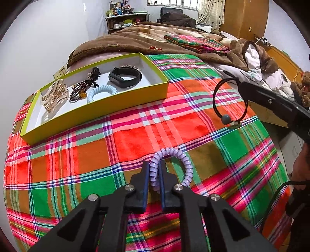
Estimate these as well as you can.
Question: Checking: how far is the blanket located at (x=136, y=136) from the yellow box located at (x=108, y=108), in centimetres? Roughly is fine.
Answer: 6 centimetres.

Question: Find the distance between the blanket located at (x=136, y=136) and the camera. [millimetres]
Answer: 153 millimetres.

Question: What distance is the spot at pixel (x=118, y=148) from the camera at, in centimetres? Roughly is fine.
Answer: 14 centimetres.

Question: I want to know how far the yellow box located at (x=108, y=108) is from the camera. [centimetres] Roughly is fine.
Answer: 16 centimetres.

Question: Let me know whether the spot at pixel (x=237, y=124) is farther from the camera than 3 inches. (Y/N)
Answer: Y.

